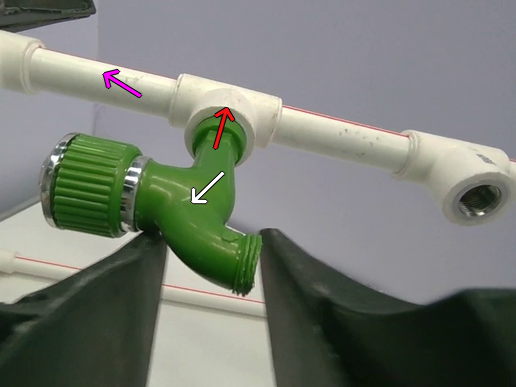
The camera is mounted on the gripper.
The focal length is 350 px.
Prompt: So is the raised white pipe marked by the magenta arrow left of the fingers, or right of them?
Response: left

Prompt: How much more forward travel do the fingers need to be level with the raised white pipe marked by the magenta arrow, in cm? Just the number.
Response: 9.9

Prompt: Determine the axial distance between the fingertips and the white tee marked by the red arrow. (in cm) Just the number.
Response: 6.2

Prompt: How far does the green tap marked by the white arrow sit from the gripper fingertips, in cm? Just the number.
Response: 3.1

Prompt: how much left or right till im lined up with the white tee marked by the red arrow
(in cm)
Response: 0.6 to the right

